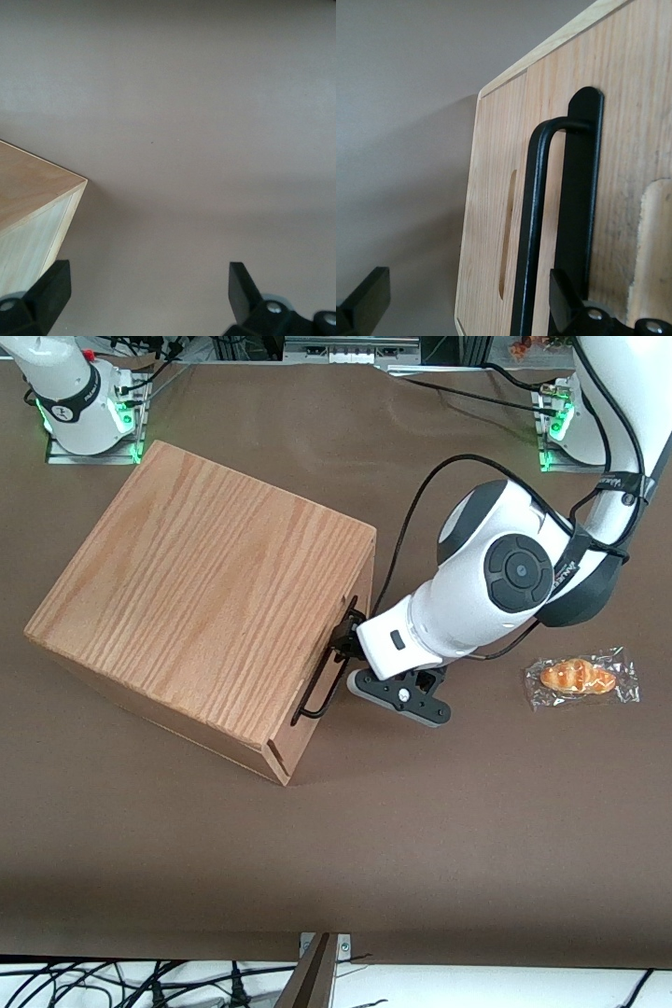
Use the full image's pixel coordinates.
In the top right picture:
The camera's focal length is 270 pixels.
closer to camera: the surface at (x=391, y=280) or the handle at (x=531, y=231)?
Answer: the handle at (x=531, y=231)
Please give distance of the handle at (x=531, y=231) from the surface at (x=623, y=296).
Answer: about 2.1 inches
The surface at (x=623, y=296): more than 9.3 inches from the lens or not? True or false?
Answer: false
